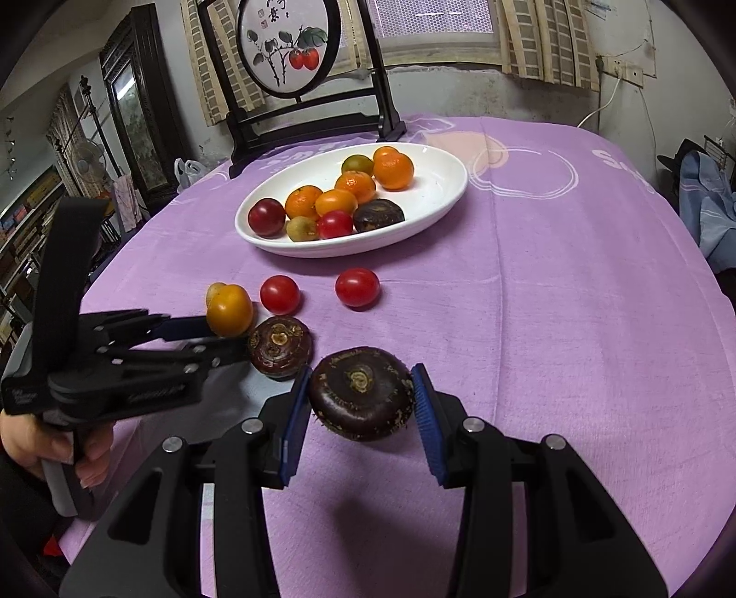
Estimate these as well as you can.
How wide is the dark brown dried fruit at (x=361, y=391) where the fingers would close on it?
=> 4.0 centimetres
Which of the red fruit at (x=300, y=61) and the dark brown dried fruit at (x=361, y=391) is the camera farther from?
=> the red fruit
In three-dimensional space, how far apart are the white oval ceramic plate at (x=440, y=175) and the red fruit at (x=300, y=61)?
=> 35.1 centimetres
